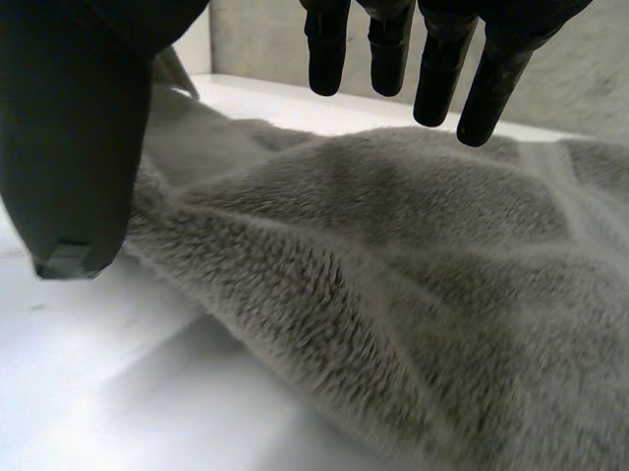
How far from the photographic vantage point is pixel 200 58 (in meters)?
0.889

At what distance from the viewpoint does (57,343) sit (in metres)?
0.163

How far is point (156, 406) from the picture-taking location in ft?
0.460

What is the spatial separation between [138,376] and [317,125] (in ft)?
1.281

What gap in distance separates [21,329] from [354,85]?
715 mm

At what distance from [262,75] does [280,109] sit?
0.364 meters

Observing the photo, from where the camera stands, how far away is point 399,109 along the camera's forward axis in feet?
2.160

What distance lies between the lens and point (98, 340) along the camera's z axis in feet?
0.544

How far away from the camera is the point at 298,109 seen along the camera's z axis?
22.59 inches

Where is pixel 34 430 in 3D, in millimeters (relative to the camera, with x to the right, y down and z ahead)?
(-95, 69, 133)

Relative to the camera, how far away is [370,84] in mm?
744

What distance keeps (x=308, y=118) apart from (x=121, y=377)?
429mm

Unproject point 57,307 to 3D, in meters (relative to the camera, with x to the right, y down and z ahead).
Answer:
(-0.120, 0.036, 0.181)

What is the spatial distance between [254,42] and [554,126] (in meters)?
0.622

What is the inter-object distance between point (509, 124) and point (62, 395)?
27.07 inches

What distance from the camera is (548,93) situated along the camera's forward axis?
597 millimetres

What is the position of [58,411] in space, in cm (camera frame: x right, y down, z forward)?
(-9.1, 6.5, 13.8)

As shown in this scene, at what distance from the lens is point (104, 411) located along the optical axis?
0.454ft
